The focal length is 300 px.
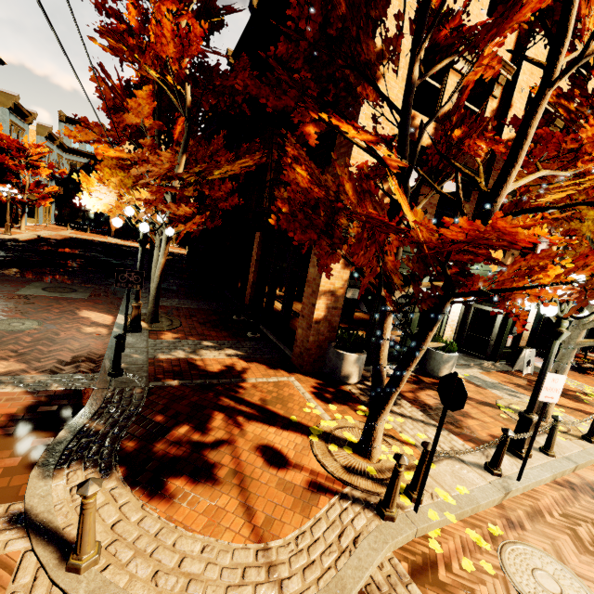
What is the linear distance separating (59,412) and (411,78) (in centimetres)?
758

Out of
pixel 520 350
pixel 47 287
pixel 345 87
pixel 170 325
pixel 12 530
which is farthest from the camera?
pixel 520 350

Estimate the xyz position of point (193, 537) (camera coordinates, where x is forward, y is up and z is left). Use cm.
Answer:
(328, -266, 114)

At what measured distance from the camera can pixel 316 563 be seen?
3.24 m

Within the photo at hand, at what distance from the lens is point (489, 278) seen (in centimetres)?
394

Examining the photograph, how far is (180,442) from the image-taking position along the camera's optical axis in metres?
4.65

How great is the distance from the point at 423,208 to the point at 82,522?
9.42 metres

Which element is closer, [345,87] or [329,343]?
[345,87]

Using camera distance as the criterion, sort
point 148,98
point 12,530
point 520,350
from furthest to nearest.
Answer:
point 520,350
point 148,98
point 12,530

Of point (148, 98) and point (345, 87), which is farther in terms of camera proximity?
point (148, 98)

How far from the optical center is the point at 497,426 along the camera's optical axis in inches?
277

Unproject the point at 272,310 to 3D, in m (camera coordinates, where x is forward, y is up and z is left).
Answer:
(10.98, -0.50, 0.91)

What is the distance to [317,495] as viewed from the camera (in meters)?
4.12

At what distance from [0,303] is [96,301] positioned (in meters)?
2.57

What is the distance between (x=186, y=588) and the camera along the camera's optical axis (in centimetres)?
280

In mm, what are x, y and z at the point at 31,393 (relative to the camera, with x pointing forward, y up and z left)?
(5188, -1694, 4644)

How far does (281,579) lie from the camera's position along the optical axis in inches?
119

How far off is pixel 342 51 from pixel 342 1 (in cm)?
55

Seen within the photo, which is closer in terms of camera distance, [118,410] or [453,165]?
[453,165]

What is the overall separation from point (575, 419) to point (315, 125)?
1033cm

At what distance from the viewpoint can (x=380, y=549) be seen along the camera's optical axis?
3.44 meters

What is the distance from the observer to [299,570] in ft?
10.3

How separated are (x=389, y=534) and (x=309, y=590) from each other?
3.97 feet
